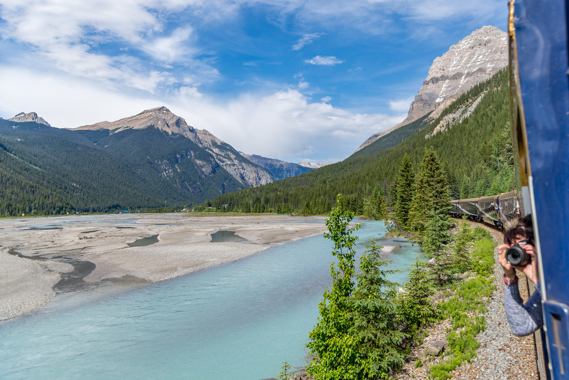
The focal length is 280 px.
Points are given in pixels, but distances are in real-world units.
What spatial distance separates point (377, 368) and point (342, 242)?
11.8 ft

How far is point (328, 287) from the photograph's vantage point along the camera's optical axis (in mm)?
18953

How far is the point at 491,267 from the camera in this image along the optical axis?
14711 mm

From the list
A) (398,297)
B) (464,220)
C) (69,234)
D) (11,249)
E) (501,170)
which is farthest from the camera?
(501,170)

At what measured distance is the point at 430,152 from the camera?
41.6m

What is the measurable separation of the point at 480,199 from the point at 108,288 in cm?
4072

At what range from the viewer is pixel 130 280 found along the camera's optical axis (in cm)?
2212

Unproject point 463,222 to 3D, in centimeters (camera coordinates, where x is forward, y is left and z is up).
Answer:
(1873, -1192, -214)

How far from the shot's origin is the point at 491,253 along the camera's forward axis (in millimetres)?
16984

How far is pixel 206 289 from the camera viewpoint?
19.9 m

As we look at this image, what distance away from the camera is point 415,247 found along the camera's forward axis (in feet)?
111

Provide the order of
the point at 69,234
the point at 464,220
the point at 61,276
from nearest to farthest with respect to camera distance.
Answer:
the point at 464,220 < the point at 61,276 < the point at 69,234

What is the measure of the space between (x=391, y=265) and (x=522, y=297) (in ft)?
47.4

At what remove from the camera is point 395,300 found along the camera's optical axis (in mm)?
10773

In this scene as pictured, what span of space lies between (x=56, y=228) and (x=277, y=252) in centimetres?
6778

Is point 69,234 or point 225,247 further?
point 69,234

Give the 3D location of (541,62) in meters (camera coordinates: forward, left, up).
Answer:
(1.76, -1.61, 0.80)

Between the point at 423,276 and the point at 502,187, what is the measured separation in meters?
55.3

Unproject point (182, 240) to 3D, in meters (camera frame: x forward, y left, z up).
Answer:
(44.28, 16.07, -8.01)

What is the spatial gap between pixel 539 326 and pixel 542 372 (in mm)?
5024

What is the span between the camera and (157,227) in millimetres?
71938

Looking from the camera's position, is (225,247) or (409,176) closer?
(225,247)

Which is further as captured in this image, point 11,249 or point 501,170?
point 501,170
